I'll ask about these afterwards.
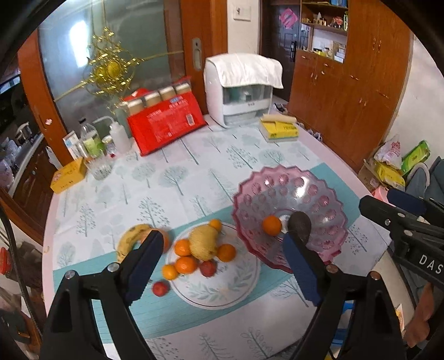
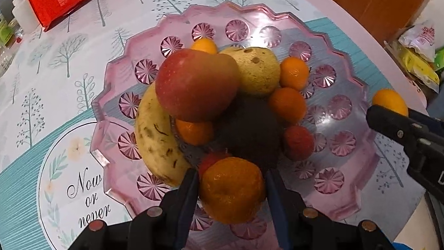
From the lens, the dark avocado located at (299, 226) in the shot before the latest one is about 13 inches away.
